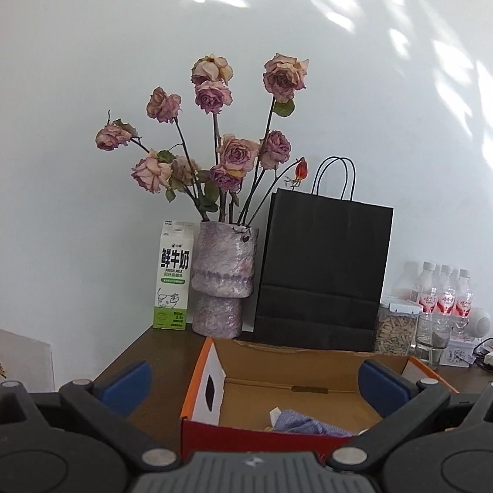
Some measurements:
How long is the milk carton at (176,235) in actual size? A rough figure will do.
Around 23 centimetres.
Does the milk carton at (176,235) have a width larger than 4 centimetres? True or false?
True.
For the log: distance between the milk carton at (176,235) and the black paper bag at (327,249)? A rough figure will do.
Around 32 centimetres.
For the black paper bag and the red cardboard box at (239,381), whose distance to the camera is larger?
The black paper bag.
